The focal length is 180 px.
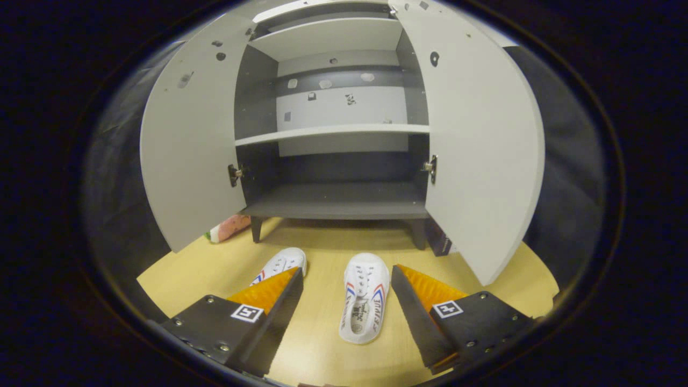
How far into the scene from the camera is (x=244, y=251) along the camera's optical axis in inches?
15.75

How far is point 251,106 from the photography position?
40.6cm

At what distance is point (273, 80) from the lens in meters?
0.492

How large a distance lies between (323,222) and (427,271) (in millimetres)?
353

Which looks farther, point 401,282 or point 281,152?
point 281,152

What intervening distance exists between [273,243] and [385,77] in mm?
749

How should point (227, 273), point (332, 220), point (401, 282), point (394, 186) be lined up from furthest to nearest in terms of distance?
point (332, 220), point (394, 186), point (227, 273), point (401, 282)

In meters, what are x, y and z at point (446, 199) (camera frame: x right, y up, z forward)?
(0.171, -0.003, 0.252)

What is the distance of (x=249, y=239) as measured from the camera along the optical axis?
0.461 metres

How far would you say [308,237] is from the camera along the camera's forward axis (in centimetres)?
47.1

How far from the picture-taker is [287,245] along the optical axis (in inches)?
17.19

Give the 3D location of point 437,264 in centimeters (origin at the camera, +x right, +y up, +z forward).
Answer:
(20.8, -17.0, 32.1)

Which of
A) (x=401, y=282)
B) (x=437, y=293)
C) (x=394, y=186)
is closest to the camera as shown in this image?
(x=437, y=293)

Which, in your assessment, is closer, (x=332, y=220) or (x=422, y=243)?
(x=422, y=243)

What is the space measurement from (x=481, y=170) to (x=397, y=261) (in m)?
0.284

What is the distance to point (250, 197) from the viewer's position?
42.3 centimetres

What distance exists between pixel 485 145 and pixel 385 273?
11.27 inches

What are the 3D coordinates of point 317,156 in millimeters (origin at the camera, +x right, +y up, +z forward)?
(-95, 165, 586)

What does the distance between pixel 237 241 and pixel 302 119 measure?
544mm

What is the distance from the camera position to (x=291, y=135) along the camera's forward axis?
12.62 inches

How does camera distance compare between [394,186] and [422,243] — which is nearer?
[422,243]

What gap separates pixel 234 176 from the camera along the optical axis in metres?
0.348

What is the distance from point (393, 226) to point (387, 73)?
24.78 inches
